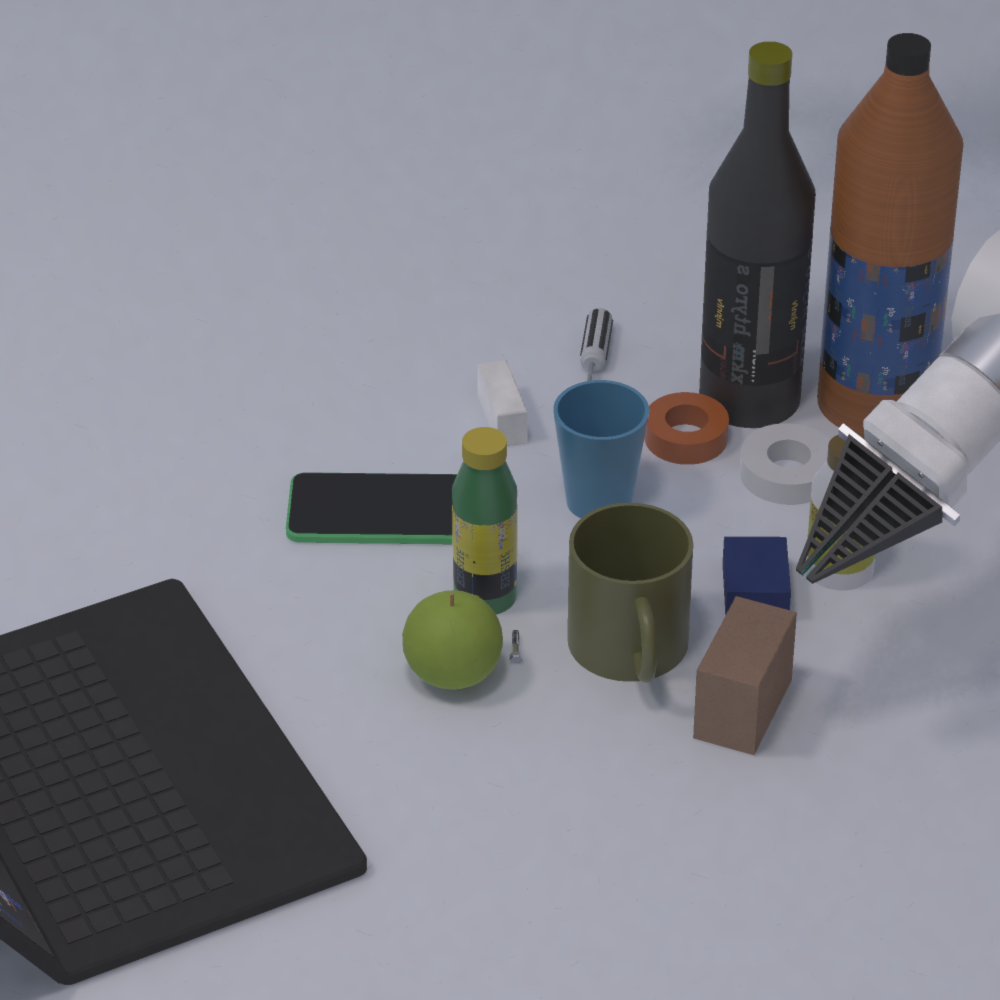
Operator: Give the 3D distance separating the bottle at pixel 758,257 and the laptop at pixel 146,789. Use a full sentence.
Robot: distance from the bottle at pixel 758,257 to the laptop at pixel 146,789 is roughly 0.58 meters
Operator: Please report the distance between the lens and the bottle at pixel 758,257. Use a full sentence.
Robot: The z-distance from the camera to the bottle at pixel 758,257 is 2.30 meters.
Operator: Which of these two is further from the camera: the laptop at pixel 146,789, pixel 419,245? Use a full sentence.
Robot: Of the pair the laptop at pixel 146,789 and pixel 419,245, the one farther out is pixel 419,245.
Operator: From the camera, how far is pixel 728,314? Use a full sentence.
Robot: Pixel 728,314 lies at roughly 2.34 meters from the camera.
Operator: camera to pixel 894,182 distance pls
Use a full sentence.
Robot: The scene depth at pixel 894,182 is 2.25 meters.
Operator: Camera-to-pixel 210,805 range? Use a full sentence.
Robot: Along the camera's viewing axis, pixel 210,805 is 2.09 meters out.
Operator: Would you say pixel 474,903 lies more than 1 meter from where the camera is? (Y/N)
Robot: Y
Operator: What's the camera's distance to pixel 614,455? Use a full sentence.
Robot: The camera is separated from pixel 614,455 by 2.27 meters.
